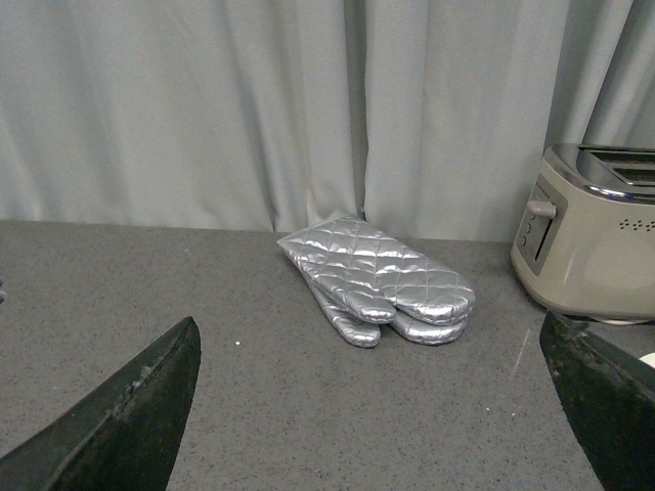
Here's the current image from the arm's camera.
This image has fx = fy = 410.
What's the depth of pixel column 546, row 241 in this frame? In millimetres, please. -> It's about 508 millimetres away.
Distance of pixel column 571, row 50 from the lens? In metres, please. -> About 0.534 metres.
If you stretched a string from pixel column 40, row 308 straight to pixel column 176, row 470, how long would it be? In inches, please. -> Roughly 12.5 inches.
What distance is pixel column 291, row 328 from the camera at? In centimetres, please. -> It's 50.6 centimetres away.
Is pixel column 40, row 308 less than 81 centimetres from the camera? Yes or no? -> yes
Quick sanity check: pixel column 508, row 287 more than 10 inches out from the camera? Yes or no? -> yes
